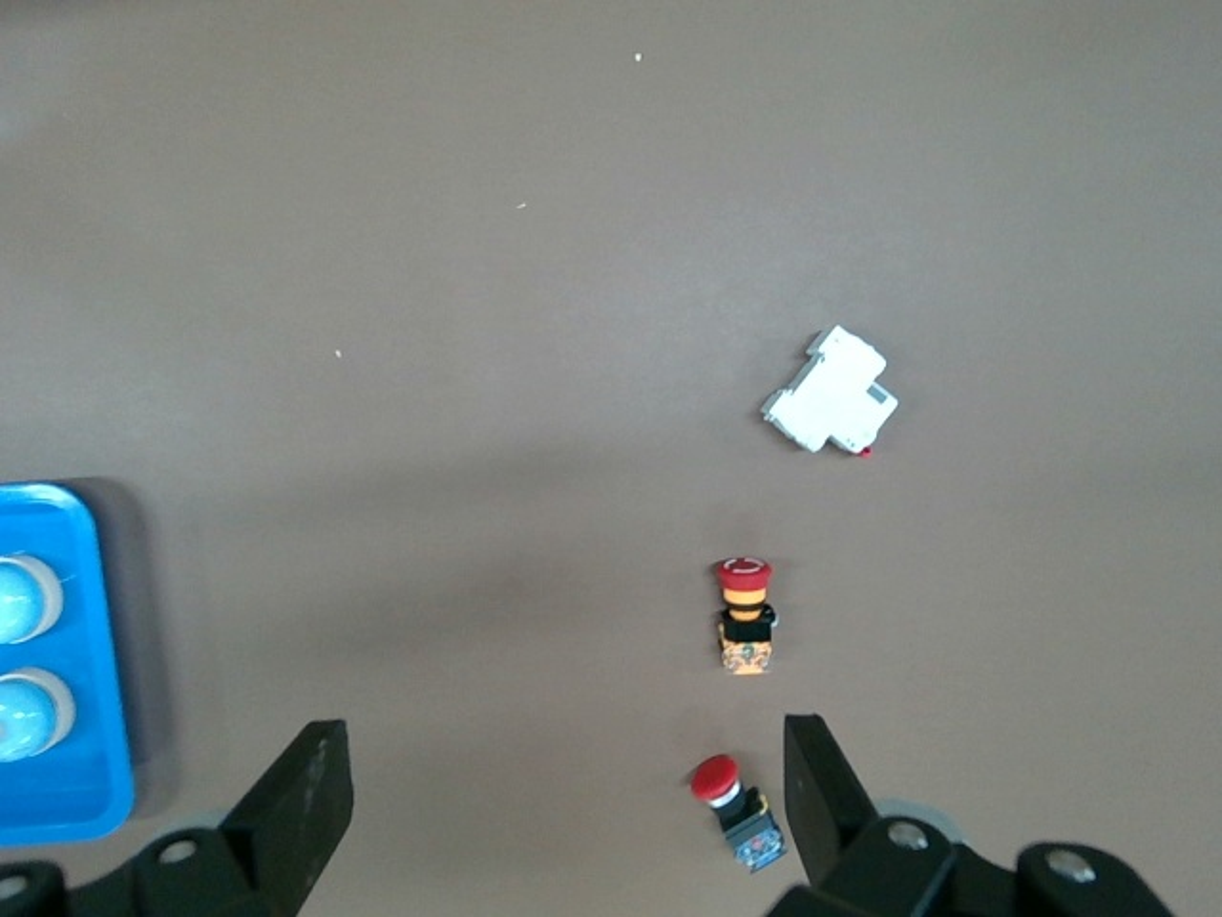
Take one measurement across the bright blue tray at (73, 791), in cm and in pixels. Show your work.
Real size ≈ 26.0 cm
Edge pixels: (66, 490), (66, 839)
Size in the image = 839 − 490 = 349 px
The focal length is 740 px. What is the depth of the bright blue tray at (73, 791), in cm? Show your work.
Depth = focal length × real size ÷ size in the image = 740 × 26.0 ÷ 349 = 55.1 cm
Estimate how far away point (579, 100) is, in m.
0.507
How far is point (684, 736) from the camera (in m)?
0.554
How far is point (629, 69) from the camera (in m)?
0.504
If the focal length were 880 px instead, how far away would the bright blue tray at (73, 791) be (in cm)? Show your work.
Depth = focal length × real size ÷ size in the image = 880 × 26.0 ÷ 349 = 65.6 cm
